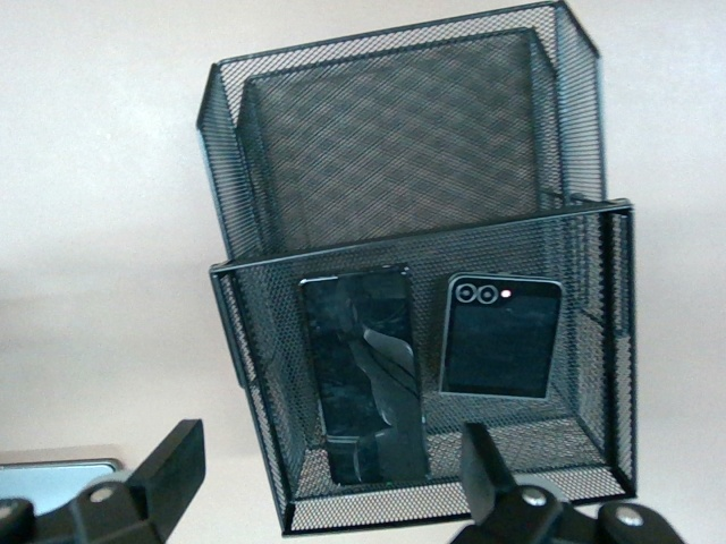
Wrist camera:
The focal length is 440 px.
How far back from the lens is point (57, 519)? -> Roughly 10.3 centimetres
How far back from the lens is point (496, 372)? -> Roughly 28.2 centimetres
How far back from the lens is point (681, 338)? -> Roughly 41.7 centimetres
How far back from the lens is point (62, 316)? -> Roughly 43.8 centimetres
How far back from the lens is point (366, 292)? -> Roughly 27.6 centimetres
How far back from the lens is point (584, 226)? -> Roughly 29.7 centimetres
